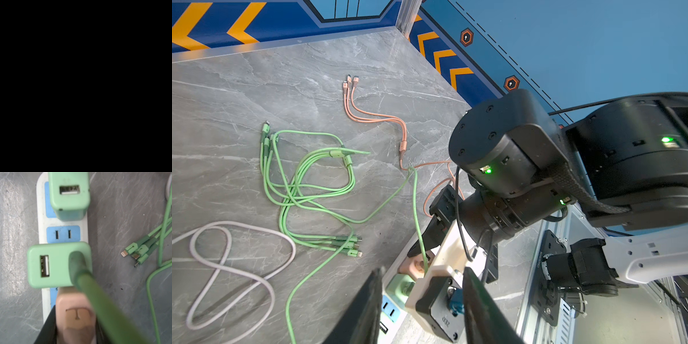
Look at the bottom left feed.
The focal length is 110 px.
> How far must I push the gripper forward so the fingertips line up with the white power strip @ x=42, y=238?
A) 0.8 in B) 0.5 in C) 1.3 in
C
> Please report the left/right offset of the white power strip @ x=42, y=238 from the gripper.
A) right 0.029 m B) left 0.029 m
B
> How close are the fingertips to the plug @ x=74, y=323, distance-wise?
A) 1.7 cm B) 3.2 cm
B
